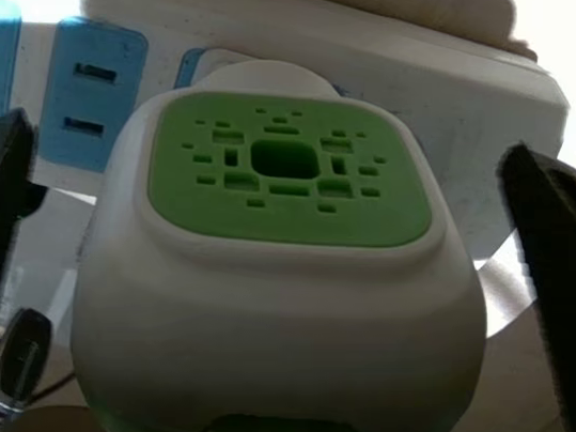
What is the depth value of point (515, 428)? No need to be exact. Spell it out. Sixty inches.
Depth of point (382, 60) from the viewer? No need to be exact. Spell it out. Six inches.
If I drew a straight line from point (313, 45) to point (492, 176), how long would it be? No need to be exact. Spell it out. Two inches.
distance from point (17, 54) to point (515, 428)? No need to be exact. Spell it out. Sixty-one inches.
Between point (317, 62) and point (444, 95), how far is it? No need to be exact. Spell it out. One inch.
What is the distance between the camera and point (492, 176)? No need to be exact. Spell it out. Six inches.
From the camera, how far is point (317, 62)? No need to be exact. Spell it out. Six inches.
